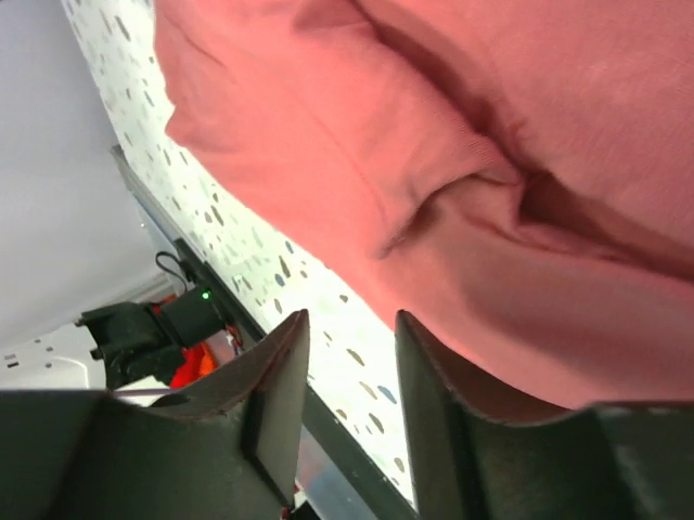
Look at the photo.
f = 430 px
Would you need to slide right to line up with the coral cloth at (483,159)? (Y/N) Y
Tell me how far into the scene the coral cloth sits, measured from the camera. 10 cm
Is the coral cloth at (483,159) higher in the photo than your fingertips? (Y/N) Y
